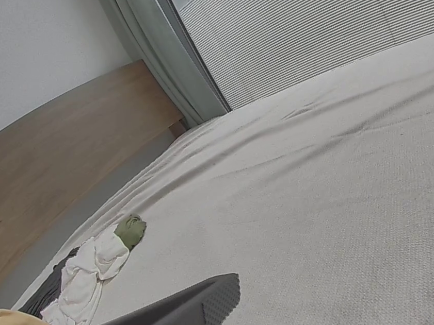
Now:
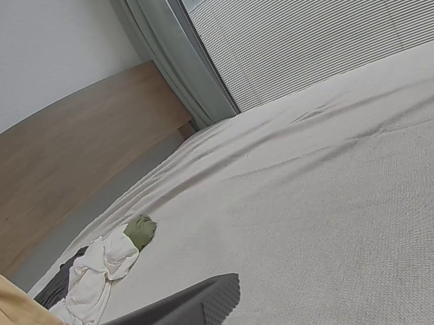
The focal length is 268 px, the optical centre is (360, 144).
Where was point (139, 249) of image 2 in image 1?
[129, 249]
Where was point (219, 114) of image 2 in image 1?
[210, 112]
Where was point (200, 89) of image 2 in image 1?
[190, 88]
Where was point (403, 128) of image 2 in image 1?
[386, 126]
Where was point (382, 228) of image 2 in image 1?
[360, 226]
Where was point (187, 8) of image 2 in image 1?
[176, 6]
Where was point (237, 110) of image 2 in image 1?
[227, 108]
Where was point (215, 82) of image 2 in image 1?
[206, 80]
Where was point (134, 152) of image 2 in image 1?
[125, 152]
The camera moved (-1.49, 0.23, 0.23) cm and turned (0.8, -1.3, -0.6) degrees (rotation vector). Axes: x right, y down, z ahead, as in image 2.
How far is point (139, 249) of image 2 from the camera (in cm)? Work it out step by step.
In image 1: (129, 249)
Lens distortion: too large to triangulate
Estimated depth ≈ 39.5 cm
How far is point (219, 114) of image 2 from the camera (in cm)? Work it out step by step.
In image 1: (210, 112)
Lens distortion: too large to triangulate
Estimated depth ≈ 126.3 cm
